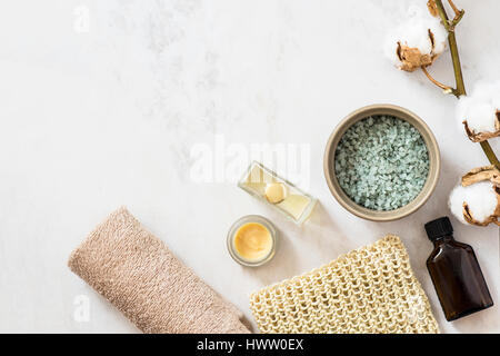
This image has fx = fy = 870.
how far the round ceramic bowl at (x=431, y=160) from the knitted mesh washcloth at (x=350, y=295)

Approx. 0.153 meters

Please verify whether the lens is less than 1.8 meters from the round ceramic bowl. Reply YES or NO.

YES

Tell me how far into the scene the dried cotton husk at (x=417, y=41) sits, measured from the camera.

Approx. 0.819 meters

